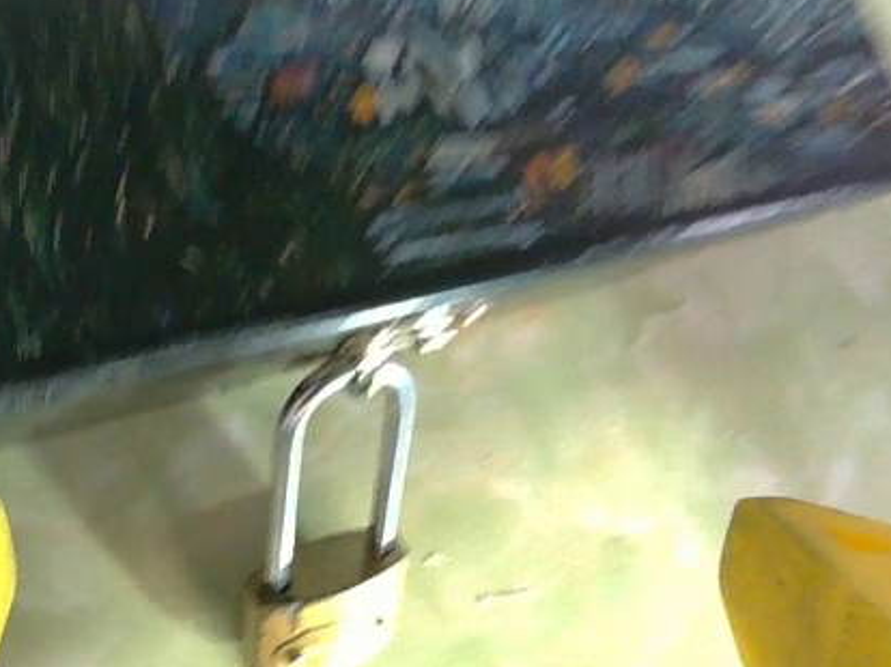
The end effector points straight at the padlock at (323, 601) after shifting 0.3 inches to the left and 2.3 inches down.
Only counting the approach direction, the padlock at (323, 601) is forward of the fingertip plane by 1.2 inches.
